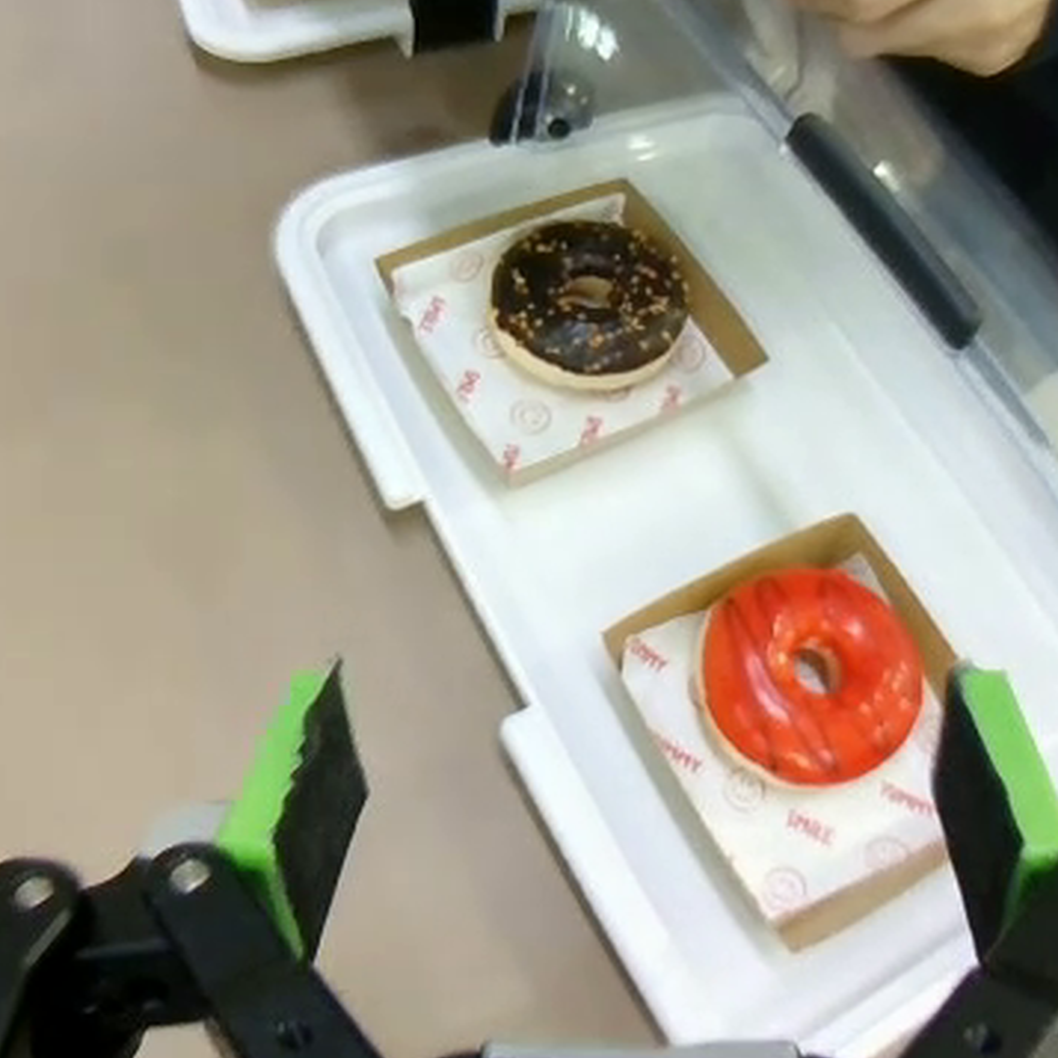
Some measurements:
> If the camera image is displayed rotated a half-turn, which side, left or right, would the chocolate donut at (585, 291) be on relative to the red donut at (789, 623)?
right
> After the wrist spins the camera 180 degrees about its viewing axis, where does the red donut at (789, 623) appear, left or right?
left
